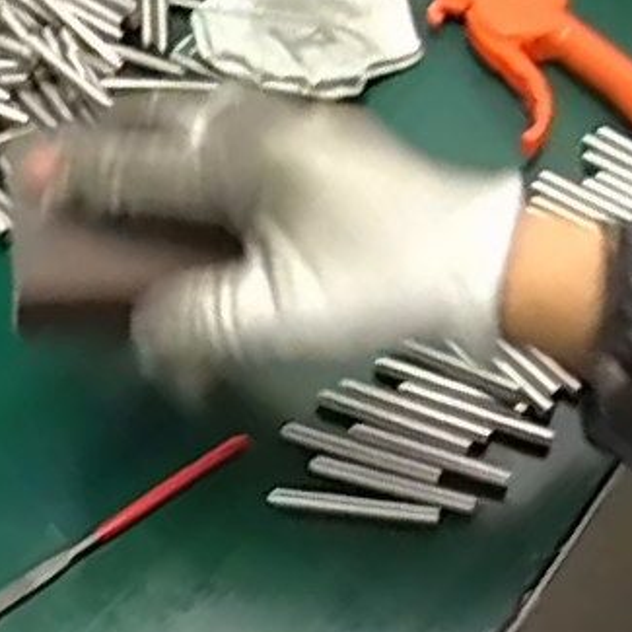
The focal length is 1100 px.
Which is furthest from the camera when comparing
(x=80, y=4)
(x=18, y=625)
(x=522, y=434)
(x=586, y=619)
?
(x=586, y=619)

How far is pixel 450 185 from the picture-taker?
31.2 cm

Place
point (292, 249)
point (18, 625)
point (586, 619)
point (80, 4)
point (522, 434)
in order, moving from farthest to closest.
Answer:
1. point (586, 619)
2. point (80, 4)
3. point (522, 434)
4. point (18, 625)
5. point (292, 249)

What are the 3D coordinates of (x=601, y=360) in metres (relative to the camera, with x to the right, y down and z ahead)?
(0.079, 0.012, 0.307)

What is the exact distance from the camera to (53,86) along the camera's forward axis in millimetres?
511

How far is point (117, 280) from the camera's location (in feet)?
1.04

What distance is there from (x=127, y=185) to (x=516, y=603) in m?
0.19

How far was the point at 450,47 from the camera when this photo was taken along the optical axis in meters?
0.58

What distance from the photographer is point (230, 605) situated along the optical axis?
1.181 feet

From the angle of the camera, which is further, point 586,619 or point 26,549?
point 586,619

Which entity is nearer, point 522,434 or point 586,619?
point 522,434

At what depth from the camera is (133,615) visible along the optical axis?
356mm

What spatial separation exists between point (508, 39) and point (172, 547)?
12.10 inches

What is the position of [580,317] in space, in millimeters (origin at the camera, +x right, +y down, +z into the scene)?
(71, 0, 301)

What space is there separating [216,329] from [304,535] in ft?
0.36

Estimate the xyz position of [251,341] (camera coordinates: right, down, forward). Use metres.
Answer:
(-0.018, 0.007, 0.299)

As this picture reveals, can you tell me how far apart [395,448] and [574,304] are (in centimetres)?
11.7

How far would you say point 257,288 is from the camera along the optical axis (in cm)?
30.2

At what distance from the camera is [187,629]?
35.4cm

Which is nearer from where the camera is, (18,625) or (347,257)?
(347,257)

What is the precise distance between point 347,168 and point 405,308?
45 mm

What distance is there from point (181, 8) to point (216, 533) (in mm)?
315

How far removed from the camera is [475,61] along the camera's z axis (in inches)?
22.31
